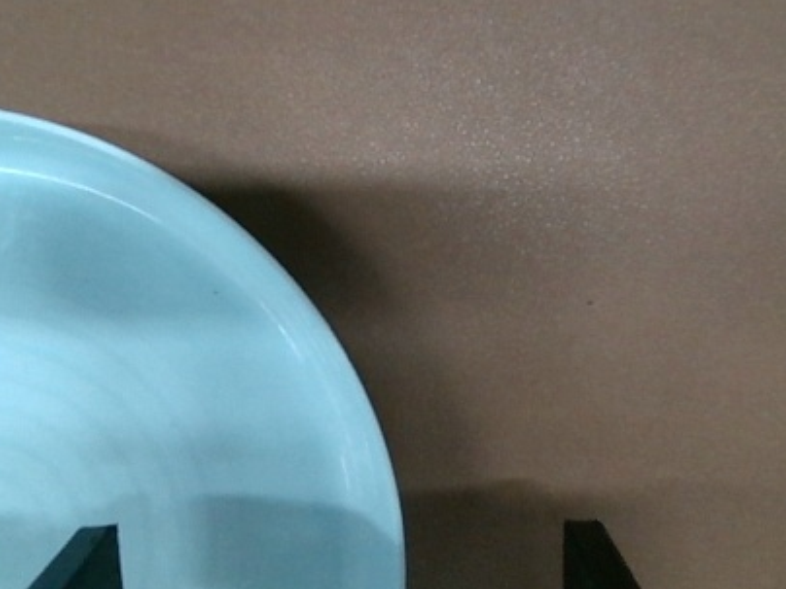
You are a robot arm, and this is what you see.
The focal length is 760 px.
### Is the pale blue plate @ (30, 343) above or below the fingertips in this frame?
above

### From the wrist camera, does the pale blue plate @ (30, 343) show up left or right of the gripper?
left

